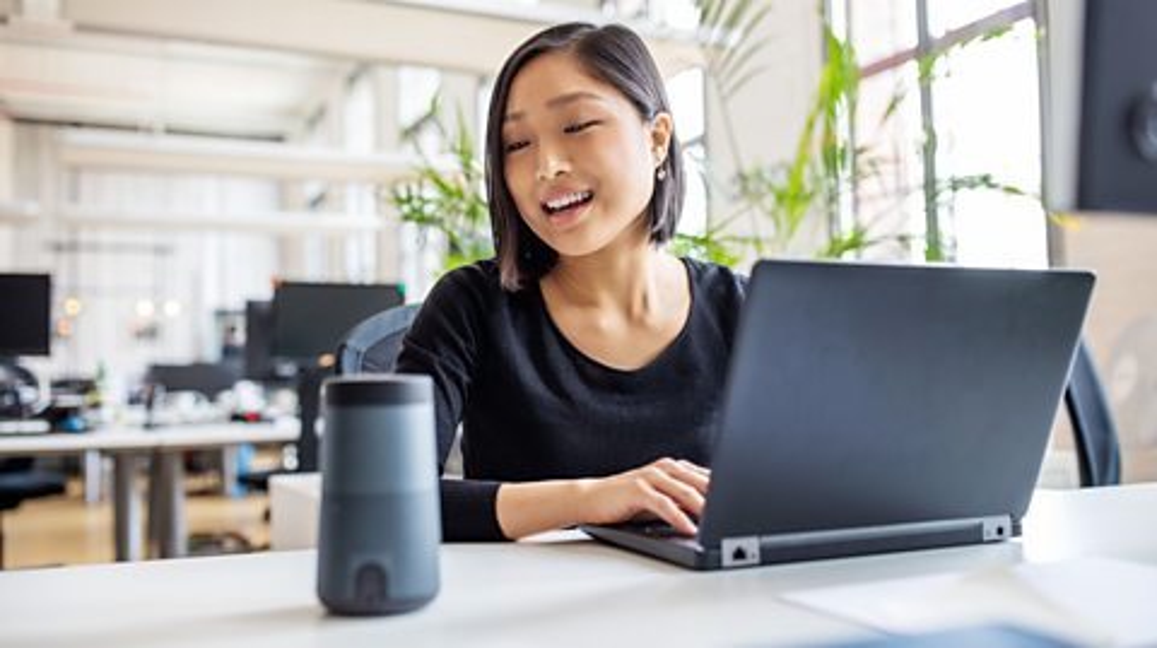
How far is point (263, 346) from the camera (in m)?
4.816
